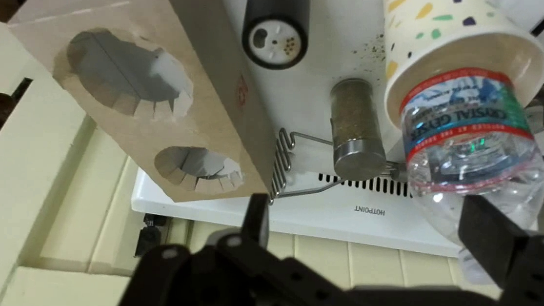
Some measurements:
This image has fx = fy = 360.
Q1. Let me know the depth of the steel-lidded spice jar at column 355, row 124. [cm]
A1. 30.8 cm

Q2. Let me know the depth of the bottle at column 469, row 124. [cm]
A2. 16.7 cm

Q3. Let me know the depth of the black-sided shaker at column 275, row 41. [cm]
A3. 20.2 cm

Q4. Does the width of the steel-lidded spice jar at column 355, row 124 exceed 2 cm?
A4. yes

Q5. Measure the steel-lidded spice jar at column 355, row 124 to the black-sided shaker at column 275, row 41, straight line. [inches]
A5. 5.1 in

